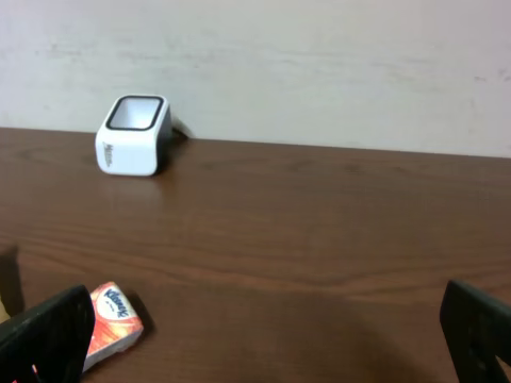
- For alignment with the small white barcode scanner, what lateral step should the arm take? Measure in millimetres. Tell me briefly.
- Looks like 177mm to the left.
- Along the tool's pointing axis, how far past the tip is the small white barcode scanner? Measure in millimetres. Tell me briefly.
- 393mm forward.
